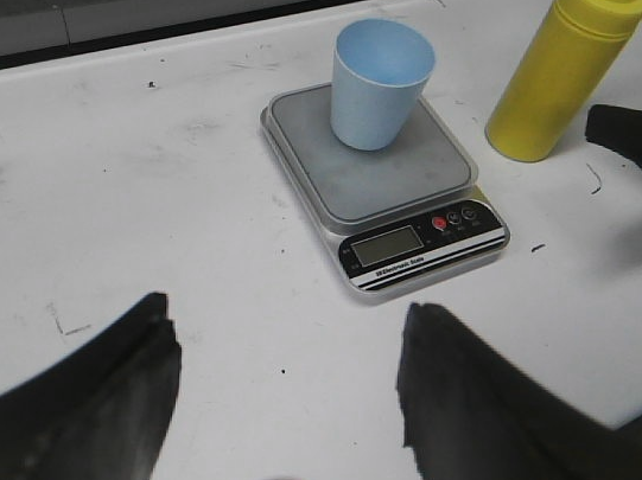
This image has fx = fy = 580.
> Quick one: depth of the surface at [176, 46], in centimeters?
Around 56.6 cm.
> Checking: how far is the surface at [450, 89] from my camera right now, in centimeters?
Estimated at 59.2 cm.
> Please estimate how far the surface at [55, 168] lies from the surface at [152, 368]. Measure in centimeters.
It's about 42.7 cm.
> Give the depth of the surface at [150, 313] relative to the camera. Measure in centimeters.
Roughly 9.8 cm from the viewpoint.
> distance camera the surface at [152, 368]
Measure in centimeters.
9.4 cm from the camera.
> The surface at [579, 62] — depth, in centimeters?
45.3 cm from the camera.
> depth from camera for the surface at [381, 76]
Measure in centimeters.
Around 45.7 cm.
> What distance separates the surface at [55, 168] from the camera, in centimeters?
46.9 cm from the camera.
